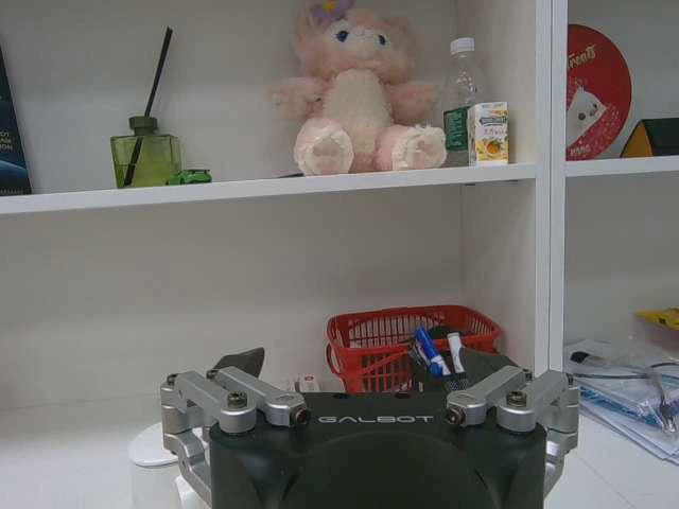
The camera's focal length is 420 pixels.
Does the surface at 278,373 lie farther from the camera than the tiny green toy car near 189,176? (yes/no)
Yes
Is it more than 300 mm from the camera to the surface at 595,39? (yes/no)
Yes
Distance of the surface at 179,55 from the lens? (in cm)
65.5 cm
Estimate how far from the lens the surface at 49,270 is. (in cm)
68.6 cm
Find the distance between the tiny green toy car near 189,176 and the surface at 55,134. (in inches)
11.9 in
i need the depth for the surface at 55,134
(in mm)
652 mm
